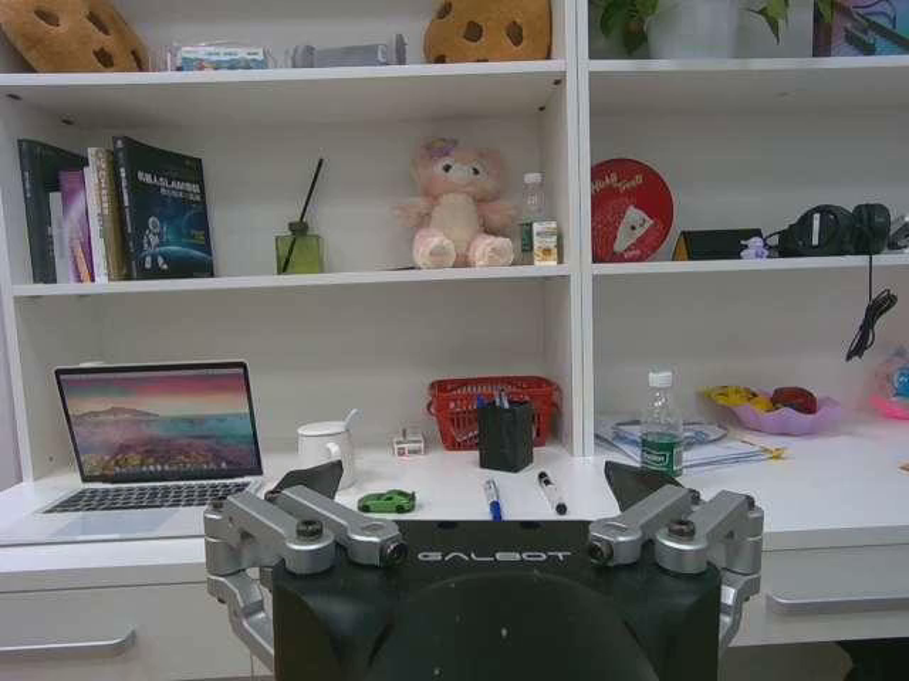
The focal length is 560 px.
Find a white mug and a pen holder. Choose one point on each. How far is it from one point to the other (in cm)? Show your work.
White mug: at (327, 440), depth ~ 84.3 cm
Pen holder: at (506, 429), depth ~ 90.8 cm
Gap in the image plane ~ 27.8 cm
Depth gap = 90.8 - 84.3 = 6.5 cm
Total distance = sqrt(gap in the image plane**2 + depth gap**2) = sqrt(27.8**2 + 6.5**2) = 28.5 cm
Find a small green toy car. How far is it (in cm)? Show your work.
Position in the image: (395, 500)
Edge pixels: (358, 501), (415, 501)
Size in pixels = 415 - 358 = 57 px
True size ~ 8.0 cm
Depth = focal length * true size / size in pixels = 560 * 8.0 / 57 = 78.6 cm
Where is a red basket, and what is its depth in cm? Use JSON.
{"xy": [452, 396], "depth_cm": 100.3}
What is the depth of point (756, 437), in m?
1.049
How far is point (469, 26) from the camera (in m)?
1.021
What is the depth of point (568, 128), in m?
0.930
